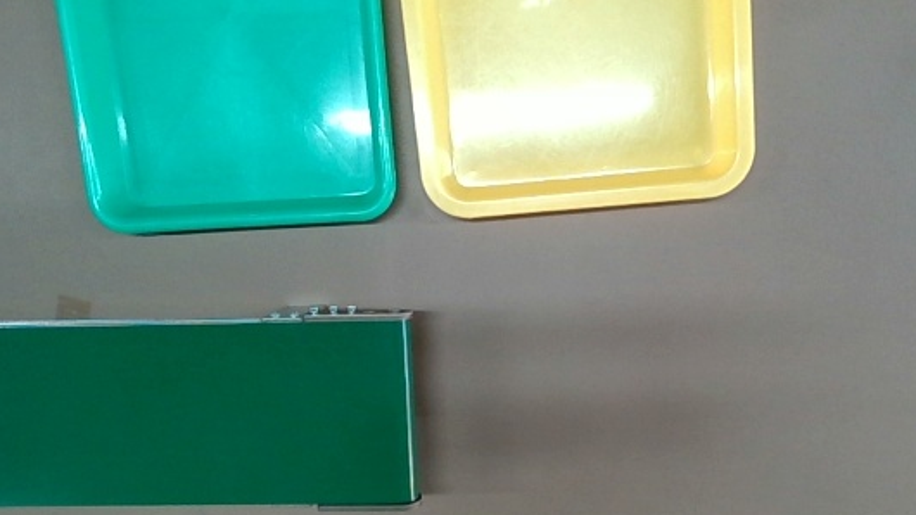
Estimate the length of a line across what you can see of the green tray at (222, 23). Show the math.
True size ~ 25.1 cm
Opposite edges: (70, 72), (382, 48)
Size in the image = sqrt((382 - 70)**2 + (72 - 48)**2) = 313 px
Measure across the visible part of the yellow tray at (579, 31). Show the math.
True size ~ 26.5 cm
Opposite edges: (410, 61), (750, 49)
Size in the image = sqrt((750 - 410)**2 + (61 - 49)**2) = 340 px
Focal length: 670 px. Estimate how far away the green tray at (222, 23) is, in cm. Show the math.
Depth = focal length * true size / size in the image = 670 * 25.1 / 313 = 53.7 cm
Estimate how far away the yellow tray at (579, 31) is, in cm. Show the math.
Depth = focal length * true size / size in the image = 670 * 26.5 / 340 = 52.2 cm
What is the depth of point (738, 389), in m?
0.585
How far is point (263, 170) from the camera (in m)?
0.558
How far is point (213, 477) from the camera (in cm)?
53.1
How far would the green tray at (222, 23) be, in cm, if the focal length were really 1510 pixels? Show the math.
Depth = focal length * true size / size in the image = 1510 * 25.1 / 313 = 121.1 cm
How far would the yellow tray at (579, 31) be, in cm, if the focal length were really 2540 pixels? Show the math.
Depth = focal length * true size / size in the image = 2540 * 26.5 / 340 = 198.0 cm
